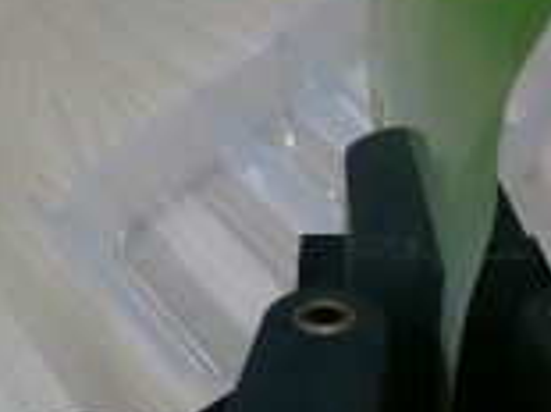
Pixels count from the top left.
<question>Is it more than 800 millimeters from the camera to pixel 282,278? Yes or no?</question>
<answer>No.</answer>
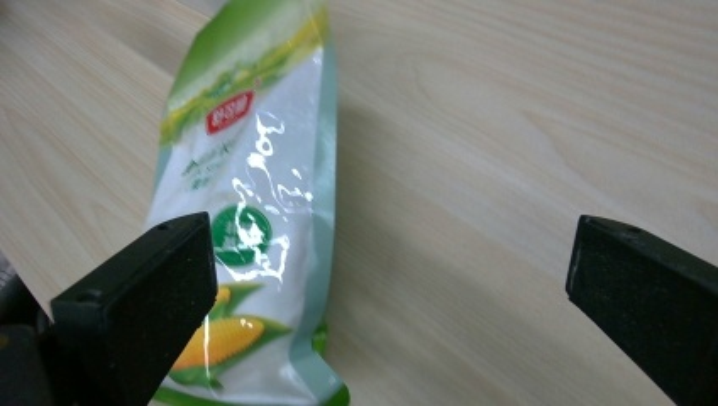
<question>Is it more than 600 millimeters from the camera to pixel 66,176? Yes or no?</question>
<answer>No.</answer>
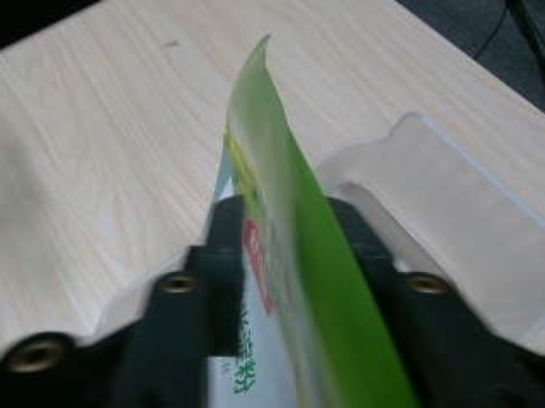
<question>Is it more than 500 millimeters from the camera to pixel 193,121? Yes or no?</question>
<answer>No.</answer>
